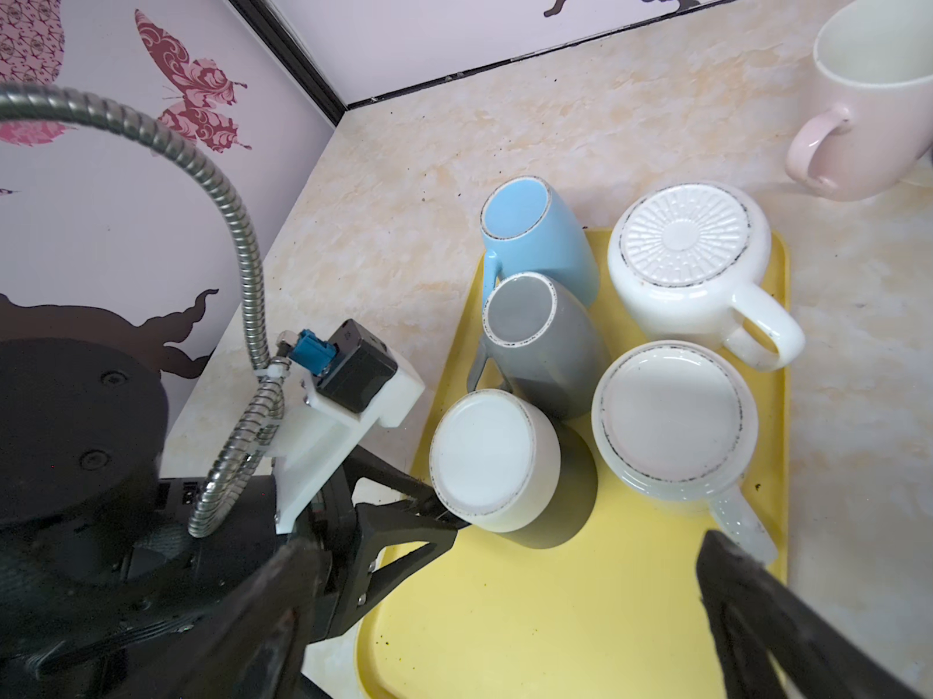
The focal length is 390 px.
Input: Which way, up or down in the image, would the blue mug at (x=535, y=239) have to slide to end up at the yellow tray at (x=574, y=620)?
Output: down
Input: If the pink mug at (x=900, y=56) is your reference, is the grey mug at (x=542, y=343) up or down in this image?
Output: down
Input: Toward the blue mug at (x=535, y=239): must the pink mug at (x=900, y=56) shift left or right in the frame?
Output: left
